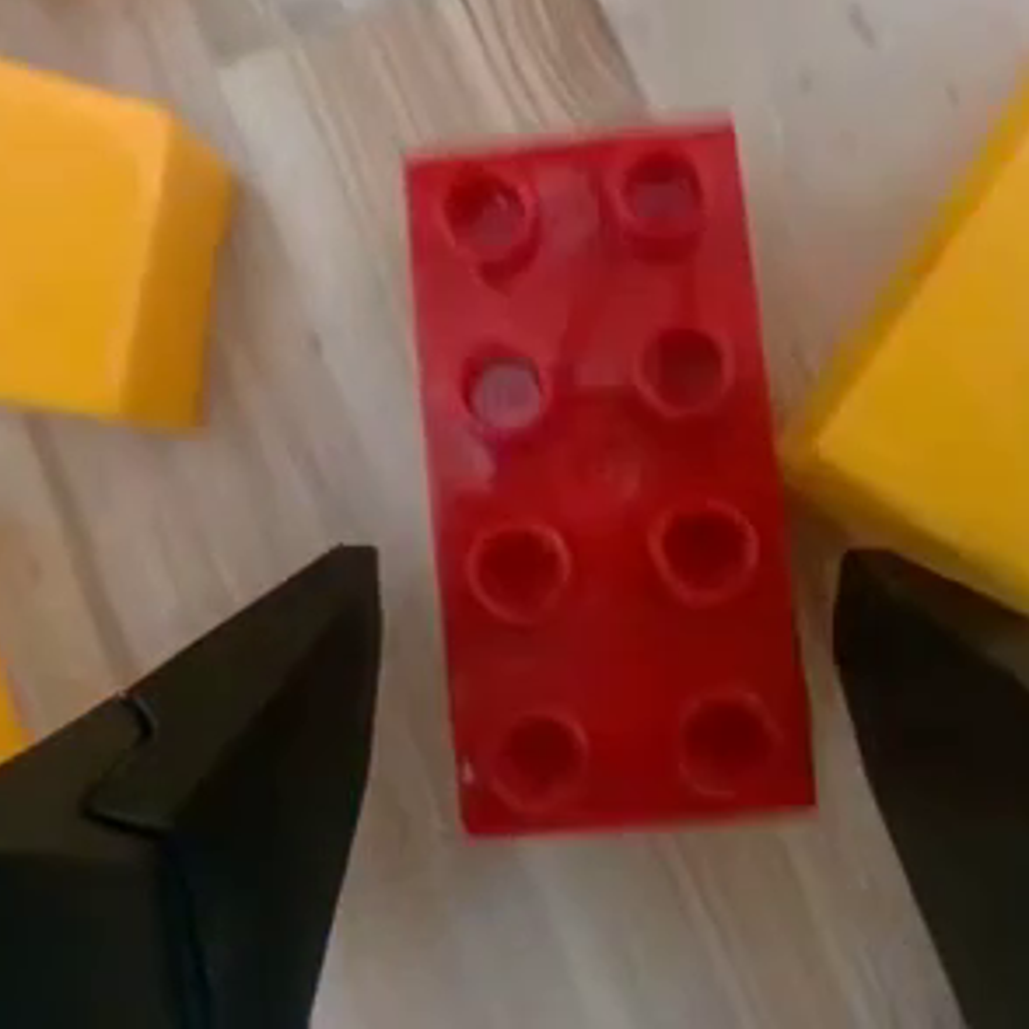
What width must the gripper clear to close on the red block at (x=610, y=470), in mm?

30

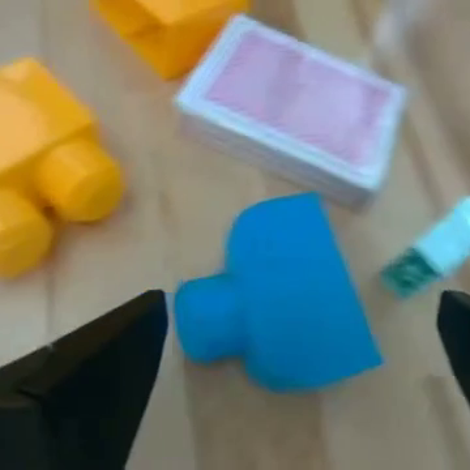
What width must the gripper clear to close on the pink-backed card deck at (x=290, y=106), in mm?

92

